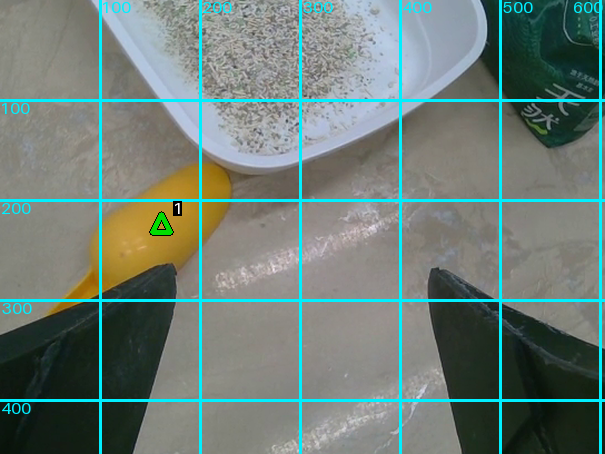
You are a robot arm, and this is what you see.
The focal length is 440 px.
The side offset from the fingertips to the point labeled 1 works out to 10.0 centimeters left.
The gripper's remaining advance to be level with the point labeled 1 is 10.4 centimeters.
